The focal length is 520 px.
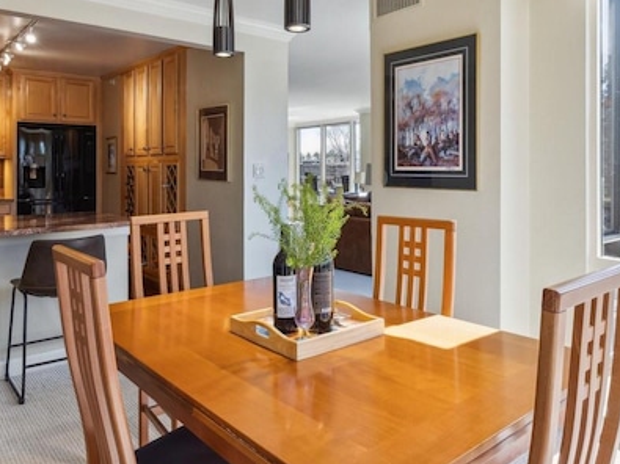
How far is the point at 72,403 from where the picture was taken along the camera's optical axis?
117 inches

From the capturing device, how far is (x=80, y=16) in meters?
3.30

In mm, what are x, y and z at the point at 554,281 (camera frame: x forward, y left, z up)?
(2621, -1226, -241)

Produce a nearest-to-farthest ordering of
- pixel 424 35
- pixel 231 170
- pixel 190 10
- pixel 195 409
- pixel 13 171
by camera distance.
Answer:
pixel 195 409, pixel 424 35, pixel 190 10, pixel 231 170, pixel 13 171

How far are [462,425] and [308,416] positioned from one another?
320mm

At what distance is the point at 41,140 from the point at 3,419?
155 inches

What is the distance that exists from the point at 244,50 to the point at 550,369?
387 centimetres

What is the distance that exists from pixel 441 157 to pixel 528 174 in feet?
1.45

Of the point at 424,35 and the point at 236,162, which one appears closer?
the point at 424,35

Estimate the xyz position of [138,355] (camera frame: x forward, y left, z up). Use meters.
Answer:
(1.50, 0.48, -0.34)

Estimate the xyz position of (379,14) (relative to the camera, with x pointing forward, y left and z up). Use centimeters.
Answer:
(303, -42, 131)

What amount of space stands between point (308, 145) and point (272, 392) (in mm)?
11624

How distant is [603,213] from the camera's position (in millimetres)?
2459

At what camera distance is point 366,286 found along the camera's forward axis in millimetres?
5602

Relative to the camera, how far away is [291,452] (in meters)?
1.01

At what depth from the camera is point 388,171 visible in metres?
3.06

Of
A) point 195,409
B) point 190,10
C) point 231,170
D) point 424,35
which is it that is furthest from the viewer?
point 231,170

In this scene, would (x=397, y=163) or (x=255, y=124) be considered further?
(x=255, y=124)

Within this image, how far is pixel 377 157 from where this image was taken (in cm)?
314

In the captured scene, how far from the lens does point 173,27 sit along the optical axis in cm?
372

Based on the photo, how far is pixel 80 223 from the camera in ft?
11.0

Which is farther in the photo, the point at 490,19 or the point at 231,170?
the point at 231,170

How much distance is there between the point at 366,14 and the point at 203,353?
3296 mm
